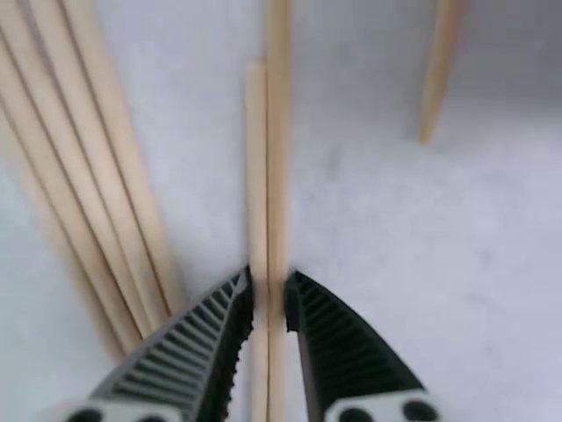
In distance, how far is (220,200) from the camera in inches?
5.20

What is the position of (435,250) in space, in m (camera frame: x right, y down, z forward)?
(0.049, 0.012, 0.126)

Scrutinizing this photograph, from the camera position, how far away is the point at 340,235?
13.0 cm

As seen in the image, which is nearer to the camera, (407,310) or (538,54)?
(538,54)

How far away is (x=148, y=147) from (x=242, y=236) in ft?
0.138

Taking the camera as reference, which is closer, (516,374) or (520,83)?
(520,83)

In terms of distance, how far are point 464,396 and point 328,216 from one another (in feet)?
0.307

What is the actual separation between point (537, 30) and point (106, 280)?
15.5 cm

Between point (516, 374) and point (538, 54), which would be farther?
point (516, 374)

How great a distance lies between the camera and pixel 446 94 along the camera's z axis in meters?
0.105

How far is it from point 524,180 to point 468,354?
6.8 cm

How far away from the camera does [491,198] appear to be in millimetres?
117

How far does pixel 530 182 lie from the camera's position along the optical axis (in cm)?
11.5

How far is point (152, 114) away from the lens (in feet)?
0.393

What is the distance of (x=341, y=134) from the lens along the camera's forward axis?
11.4 cm

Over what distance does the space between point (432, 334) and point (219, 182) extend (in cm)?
9.2

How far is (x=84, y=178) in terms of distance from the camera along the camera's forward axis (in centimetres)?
12.9

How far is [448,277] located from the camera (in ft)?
0.428

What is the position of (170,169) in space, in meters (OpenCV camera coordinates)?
(-0.036, -0.014, 0.128)

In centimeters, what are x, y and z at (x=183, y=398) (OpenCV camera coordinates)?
(-2.0, 3.7, 8.0)

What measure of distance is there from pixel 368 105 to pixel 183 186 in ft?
0.209
